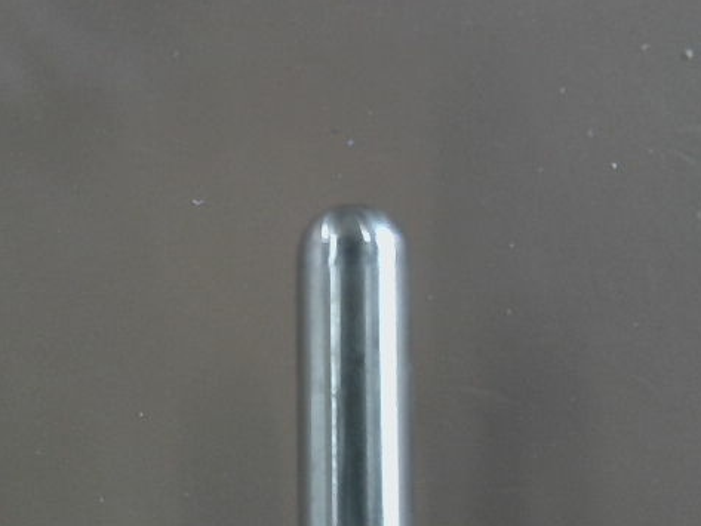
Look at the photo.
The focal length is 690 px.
Prompt: Find out if the point at [387, 165] is farther than 51 centimeters from the camera
Reply YES or NO.
Response: NO.

Prompt: In this picture, how far from the camera is the point at [638, 288] (centimeters)?
Response: 20.8

Prompt: Where along the depth axis is the point at [417, 316], counting from the camera (centimeters)?
Response: 20.8

Prompt: How far does the point at [629, 420] lie from the point of view of this shot (centimeters)?
Response: 20.5

Prompt: Compute the depth of the point at [599, 224] in camera coordinates. Give it in centimeters.
Response: 20.9

Prompt: What's the distance to the point at [98, 8] from the camera position (centimeters)?
Response: 21.8

Prompt: Now find how far the point at [629, 420] is from the point at [36, 301]. Give it in centimeters.
Response: 18.2

